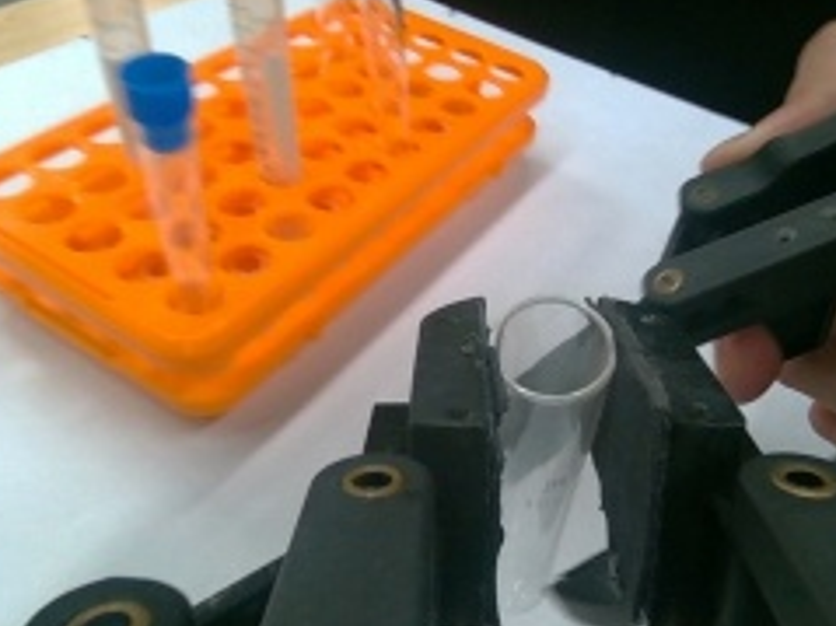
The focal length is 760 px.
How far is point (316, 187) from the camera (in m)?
0.28
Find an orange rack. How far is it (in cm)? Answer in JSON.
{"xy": [47, 211], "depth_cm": 25.9}
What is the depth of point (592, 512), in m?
0.25
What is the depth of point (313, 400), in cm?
27.4
